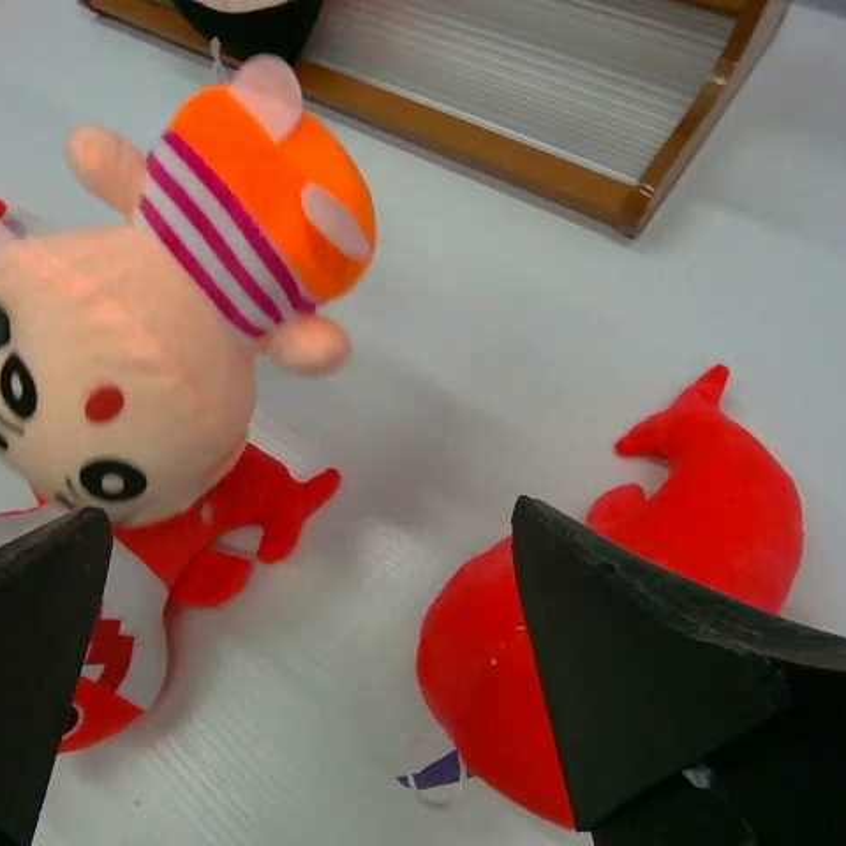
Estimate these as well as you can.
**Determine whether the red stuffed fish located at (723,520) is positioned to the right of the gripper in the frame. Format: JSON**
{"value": true}

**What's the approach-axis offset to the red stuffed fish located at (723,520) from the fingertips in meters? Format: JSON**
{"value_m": 0.070}

